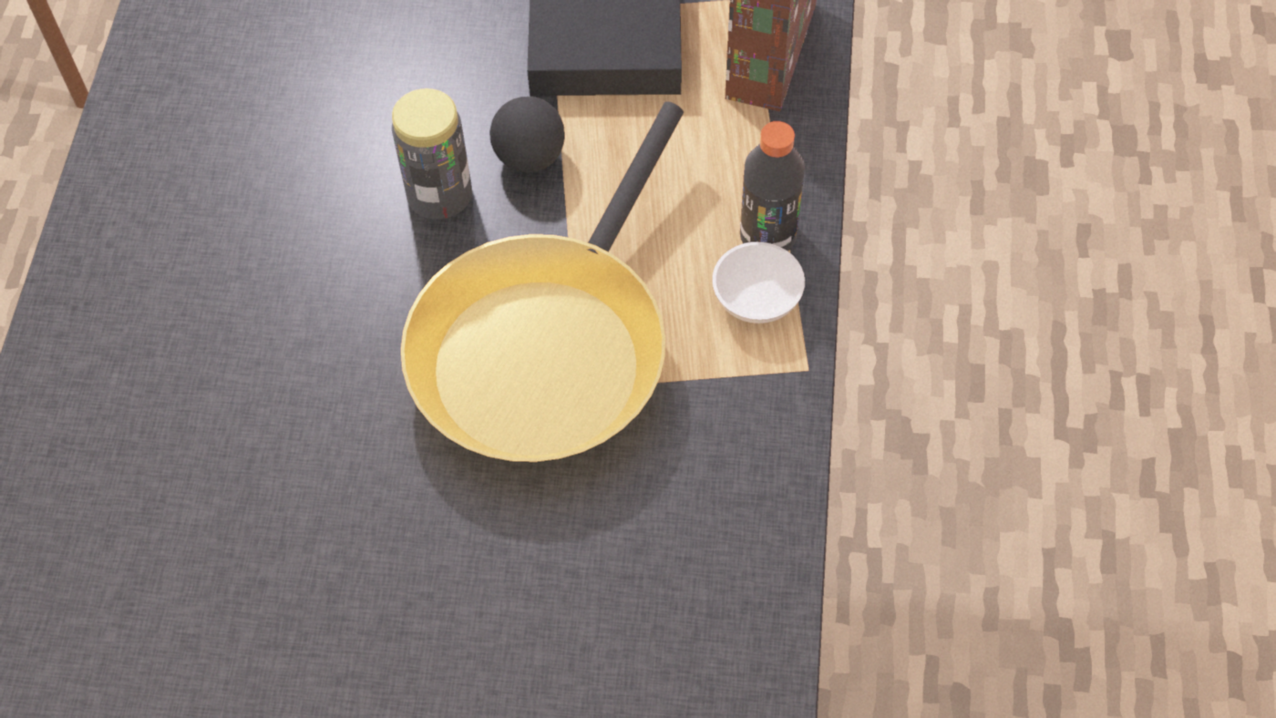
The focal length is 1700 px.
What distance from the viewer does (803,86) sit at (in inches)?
68.95

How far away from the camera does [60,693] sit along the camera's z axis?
1431mm

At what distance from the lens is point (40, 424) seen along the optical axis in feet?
5.126

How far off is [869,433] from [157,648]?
129.4 centimetres

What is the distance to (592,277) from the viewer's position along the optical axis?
1612mm

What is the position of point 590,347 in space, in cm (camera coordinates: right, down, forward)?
(-4.5, -1.1, 159.1)

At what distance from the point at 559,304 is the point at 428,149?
189 mm

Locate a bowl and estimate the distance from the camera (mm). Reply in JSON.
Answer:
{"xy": [758, 282], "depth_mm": 1625}

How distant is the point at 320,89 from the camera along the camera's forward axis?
1.757 metres

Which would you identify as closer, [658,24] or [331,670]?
[331,670]

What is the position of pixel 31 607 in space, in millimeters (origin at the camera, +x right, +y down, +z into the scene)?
(-523, 214, 1471)

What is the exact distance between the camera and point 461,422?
1.553m

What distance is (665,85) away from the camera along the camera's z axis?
173.3 cm

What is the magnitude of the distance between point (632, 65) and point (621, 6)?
3.09 inches

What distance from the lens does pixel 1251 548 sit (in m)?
2.396

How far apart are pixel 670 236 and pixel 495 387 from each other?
235 millimetres

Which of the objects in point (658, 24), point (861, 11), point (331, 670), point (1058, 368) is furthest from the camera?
point (861, 11)

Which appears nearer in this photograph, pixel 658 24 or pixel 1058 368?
pixel 658 24

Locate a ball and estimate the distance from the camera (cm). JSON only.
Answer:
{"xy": [527, 134], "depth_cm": 164.1}
